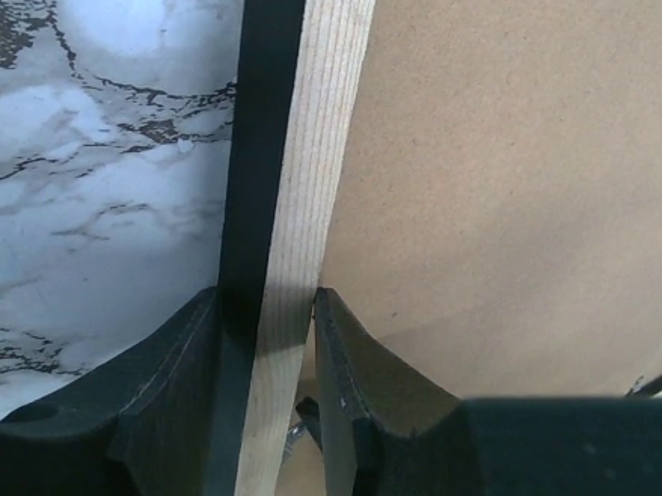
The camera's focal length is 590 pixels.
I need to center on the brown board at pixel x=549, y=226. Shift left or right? Right
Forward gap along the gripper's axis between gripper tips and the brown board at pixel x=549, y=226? Approx. 2.0 inches
